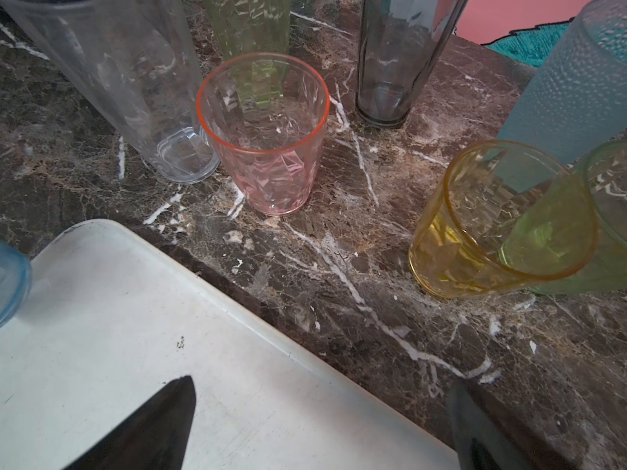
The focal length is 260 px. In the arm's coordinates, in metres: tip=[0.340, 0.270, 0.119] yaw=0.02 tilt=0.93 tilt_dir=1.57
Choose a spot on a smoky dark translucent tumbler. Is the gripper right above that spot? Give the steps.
Smoky dark translucent tumbler: at (405, 28)
Spot straight below the gripper: (312, 388)
Error right in the picture ~ 0.069 m
Error up in the picture ~ 0.230 m
Picture right, in the arm's axes = (cos(yaw), sin(yaw)) = (cos(0.02), sin(0.02)) = (1.000, 0.020)
Picture up, in the arm's axes = (-sin(yaw), cos(yaw)) = (-0.020, 1.000)
Move = error right * picture right + error up * picture up = 0.069 * (1.000, 0.020) + 0.230 * (-0.020, 1.000) = (0.064, 0.231) m
New position = tip + move = (0.340, 0.270) + (0.064, 0.231) = (0.404, 0.501) m
Length of the move = sqrt(0.064**2 + 0.231**2) = 0.240 m
Lined up (within 0.02 m)? 0.240 >= 0.02, so no
